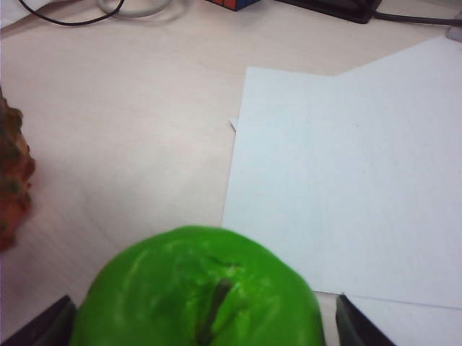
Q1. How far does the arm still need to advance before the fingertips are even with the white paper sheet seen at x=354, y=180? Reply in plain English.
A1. For the fingertips to be even with the white paper sheet seen at x=354, y=180, the arm must advance 11.8 centimetres.

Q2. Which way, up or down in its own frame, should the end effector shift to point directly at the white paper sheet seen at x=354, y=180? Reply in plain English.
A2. In gripper coordinates, the vertical direction toward the white paper sheet seen at x=354, y=180 is down.

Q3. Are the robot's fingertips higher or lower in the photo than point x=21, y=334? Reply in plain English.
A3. In the photo, the robot's fingertips appear higher than point x=21, y=334.

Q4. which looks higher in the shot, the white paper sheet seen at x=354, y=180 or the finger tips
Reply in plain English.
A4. In the shot, the white paper sheet seen at x=354, y=180 appears higher than the finger tips.

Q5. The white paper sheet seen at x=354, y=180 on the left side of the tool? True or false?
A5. False.

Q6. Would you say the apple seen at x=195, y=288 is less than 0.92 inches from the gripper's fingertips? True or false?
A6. True.

